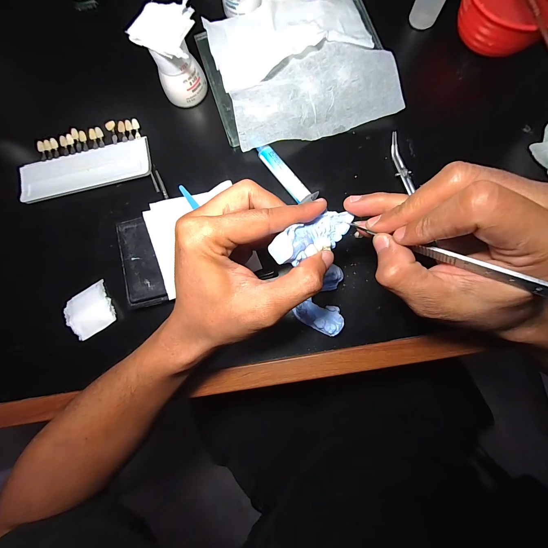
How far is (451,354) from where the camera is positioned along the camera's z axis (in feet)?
0.81

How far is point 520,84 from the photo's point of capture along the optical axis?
0.28 metres

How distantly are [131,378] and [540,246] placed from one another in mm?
246

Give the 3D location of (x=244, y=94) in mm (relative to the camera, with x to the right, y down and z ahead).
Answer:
(-32, -195, 272)

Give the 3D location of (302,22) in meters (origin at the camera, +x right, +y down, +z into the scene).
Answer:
(0.032, -0.282, 0.281)

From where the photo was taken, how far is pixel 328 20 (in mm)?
278

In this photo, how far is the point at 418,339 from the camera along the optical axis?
24.9 centimetres

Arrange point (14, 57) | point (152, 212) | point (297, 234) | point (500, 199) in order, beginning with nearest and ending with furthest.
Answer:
point (500, 199) < point (297, 234) < point (152, 212) < point (14, 57)

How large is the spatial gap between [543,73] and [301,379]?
43.3cm

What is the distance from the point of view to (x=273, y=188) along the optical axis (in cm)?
27.9

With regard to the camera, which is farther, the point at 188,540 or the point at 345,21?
the point at 188,540

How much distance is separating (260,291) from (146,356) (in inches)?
3.78

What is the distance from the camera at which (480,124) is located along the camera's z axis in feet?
0.96

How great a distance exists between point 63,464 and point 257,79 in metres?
0.39

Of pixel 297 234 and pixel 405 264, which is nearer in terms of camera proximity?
pixel 405 264

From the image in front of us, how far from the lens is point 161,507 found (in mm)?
865

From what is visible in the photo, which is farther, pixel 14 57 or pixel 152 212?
pixel 14 57

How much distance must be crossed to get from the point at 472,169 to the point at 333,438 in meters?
0.57

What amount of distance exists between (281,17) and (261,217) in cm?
27.9

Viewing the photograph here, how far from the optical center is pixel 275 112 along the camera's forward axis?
277mm

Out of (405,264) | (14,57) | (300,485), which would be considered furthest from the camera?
(300,485)

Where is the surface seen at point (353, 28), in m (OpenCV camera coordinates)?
(0.089, -0.277, 0.282)

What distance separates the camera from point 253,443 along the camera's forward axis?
1.669 feet
